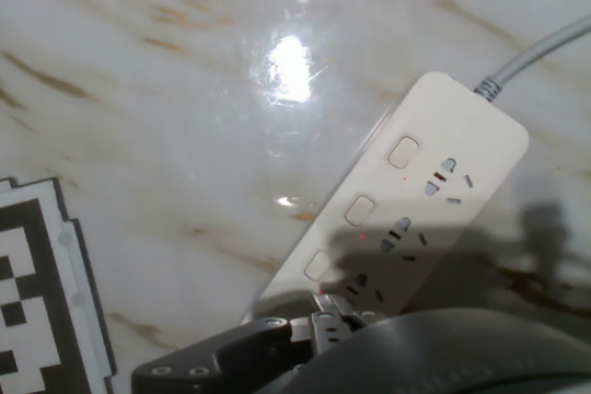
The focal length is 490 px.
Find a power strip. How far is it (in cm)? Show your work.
Location: (445, 147)
Edge pixels: (344, 180), (442, 255)
Span in pixels = sqrt((442 - 344)^2 + (255 - 180)^2) = 123 px
Actual span ≈ 7.3 cm
Distance = focal length * actual span / span in pixels = 490 * 7.3 / 123 = 29.1 cm
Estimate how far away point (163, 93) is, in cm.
33.2
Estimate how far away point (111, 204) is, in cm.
34.4
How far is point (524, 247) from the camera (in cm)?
31.6
